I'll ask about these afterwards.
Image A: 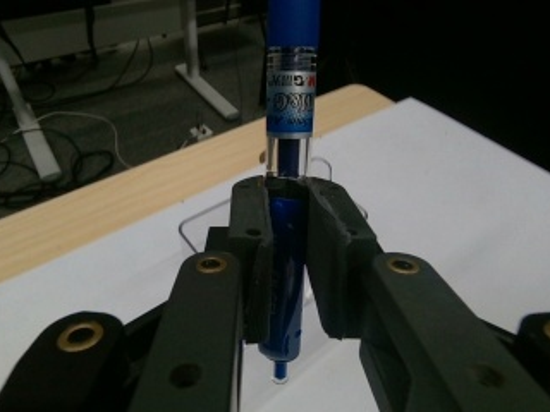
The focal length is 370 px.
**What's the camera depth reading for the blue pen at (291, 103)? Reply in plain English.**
Measured from the camera, the blue pen at (291, 103) is 11.1 cm away.

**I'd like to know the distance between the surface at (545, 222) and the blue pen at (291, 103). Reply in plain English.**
The direct distance between the surface at (545, 222) and the blue pen at (291, 103) works out to 42.3 cm.

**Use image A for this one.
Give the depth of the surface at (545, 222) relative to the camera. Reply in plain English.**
The surface at (545, 222) sits 41.6 cm from the camera.

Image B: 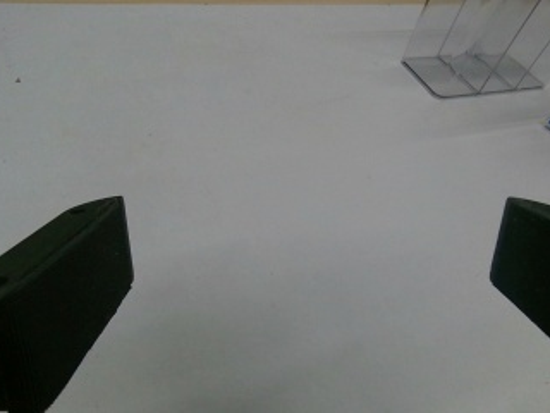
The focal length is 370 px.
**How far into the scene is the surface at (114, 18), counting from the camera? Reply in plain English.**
From the lens, the surface at (114, 18) is about 30.6 cm away.

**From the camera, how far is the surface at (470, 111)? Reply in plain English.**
Looking through the camera, the surface at (470, 111) is about 29.1 cm away.

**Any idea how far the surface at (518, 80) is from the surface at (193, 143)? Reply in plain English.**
The surface at (193, 143) lies at a distance from the surface at (518, 80) of about 27.8 cm.

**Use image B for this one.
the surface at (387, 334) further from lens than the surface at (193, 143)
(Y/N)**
N

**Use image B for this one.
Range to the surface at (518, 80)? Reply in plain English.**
Judging by eye, the surface at (518, 80) is 30.9 cm from the camera.

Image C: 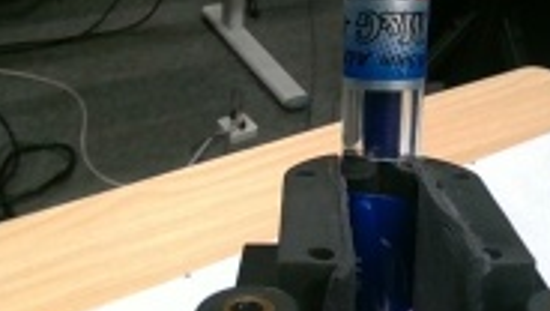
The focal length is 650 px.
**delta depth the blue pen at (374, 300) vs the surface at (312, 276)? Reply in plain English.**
How much farther the blue pen at (374, 300) is than the surface at (312, 276) from the camera: 2.8 cm.

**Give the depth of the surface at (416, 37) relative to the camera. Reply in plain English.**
The depth of the surface at (416, 37) is 11.6 cm.

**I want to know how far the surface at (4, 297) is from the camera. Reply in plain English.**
The scene depth at the surface at (4, 297) is 34.5 cm.

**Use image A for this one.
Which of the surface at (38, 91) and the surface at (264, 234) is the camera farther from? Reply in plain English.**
Out of the surface at (38, 91) and the surface at (264, 234), the one further from the camera is the surface at (38, 91).

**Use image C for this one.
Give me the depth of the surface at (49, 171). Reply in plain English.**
The surface at (49, 171) sits 131.8 cm from the camera.

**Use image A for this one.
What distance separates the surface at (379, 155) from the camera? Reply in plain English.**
The image puts the surface at (379, 155) at a depth of 47.1 cm.

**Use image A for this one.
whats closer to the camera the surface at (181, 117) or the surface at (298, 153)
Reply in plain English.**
Comparing how far the surface at (181, 117) and the surface at (298, 153) are from the camera, the nearer is the surface at (298, 153).

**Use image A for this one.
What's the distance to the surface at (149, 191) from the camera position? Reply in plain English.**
Judging by eye, the surface at (149, 191) is 42.8 cm from the camera.

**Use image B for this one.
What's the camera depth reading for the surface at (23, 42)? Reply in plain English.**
Judging by eye, the surface at (23, 42) is 26.8 cm from the camera.

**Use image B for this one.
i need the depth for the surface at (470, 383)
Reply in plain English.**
The camera's distance to the surface at (470, 383) comes out to 15.7 cm.

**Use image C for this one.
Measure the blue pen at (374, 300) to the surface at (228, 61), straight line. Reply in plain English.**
The actual distance between the blue pen at (374, 300) and the surface at (228, 61) is close to 160.7 cm.

